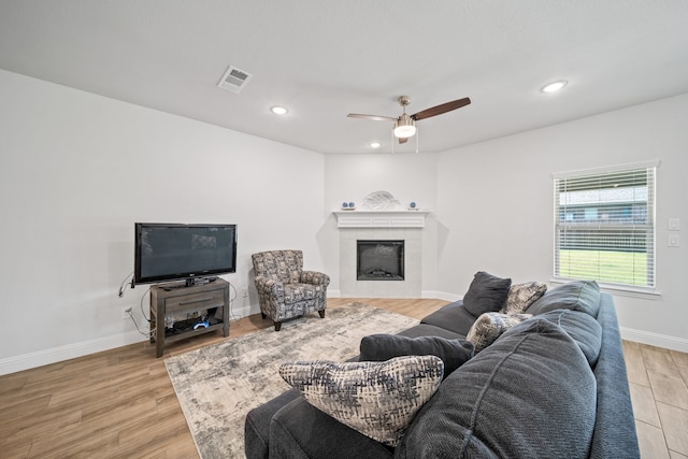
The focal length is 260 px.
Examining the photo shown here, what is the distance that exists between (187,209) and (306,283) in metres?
1.86

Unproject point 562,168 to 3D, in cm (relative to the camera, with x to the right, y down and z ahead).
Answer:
(286, -80, 335)

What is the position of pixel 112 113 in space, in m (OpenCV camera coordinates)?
(-2.47, -1.24, 2.73)

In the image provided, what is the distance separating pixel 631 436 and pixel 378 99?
9.23 ft

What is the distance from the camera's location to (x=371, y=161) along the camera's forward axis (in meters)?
4.76

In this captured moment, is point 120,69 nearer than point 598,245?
Yes

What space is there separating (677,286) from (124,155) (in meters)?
6.03

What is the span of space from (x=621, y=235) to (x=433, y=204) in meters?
2.40

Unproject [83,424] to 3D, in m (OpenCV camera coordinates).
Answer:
(-1.73, 1.29, 1.70)

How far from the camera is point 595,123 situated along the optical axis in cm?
310

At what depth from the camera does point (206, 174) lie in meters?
3.41

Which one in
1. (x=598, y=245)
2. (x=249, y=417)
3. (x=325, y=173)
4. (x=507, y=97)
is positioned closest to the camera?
(x=249, y=417)

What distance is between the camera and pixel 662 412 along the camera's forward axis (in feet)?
5.87

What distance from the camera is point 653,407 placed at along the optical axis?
1833 mm

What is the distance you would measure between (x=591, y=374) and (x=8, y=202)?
4084mm

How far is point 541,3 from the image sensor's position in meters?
1.57

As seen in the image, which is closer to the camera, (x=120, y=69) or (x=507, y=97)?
(x=120, y=69)

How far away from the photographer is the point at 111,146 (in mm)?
2727

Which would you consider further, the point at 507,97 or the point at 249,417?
the point at 507,97

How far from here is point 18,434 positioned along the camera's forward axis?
5.28 ft

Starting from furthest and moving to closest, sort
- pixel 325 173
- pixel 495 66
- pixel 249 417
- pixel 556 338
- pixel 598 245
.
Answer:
pixel 325 173, pixel 598 245, pixel 495 66, pixel 249 417, pixel 556 338

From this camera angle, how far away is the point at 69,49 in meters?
1.99

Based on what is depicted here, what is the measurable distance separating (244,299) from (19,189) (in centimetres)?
247
